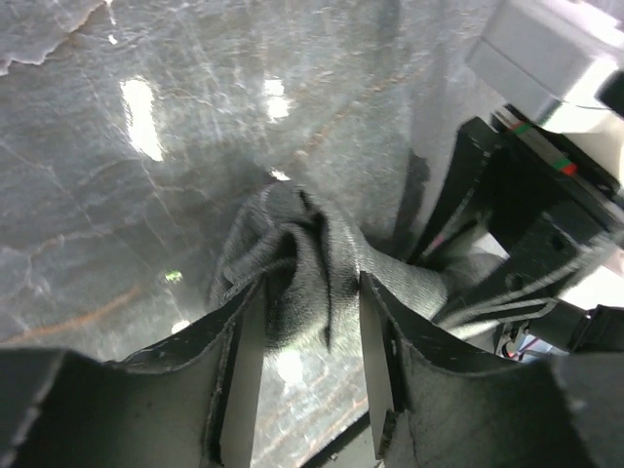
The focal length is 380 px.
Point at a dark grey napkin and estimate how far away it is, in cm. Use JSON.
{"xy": [291, 234], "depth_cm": 14.9}
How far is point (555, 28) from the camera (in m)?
0.10
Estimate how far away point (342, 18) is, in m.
0.15
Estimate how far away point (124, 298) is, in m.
0.13
